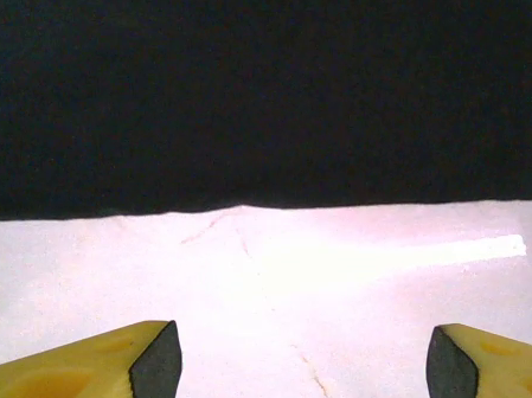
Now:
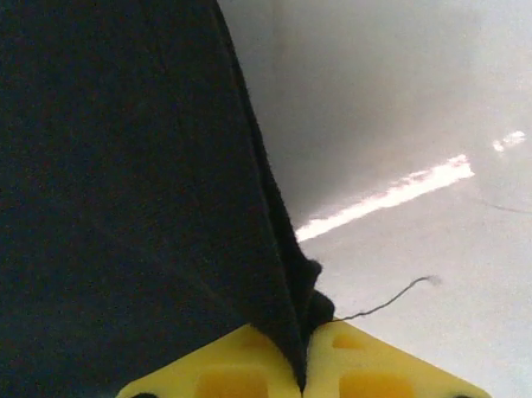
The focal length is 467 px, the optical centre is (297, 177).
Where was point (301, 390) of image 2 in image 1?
on the gripper
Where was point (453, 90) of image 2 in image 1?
out of view
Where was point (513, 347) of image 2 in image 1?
out of view
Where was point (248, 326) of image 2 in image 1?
on the gripper
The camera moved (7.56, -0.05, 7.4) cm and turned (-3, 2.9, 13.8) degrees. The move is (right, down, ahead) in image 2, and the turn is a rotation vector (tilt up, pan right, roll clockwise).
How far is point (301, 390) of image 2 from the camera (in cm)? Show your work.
Same point in image 1: it moves with the camera, so can't triangulate
Depth by eye: about 6.5 cm
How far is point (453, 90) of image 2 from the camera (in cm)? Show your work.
Same point in image 1: out of view, so can't triangulate
Depth by eye: about 11.1 cm
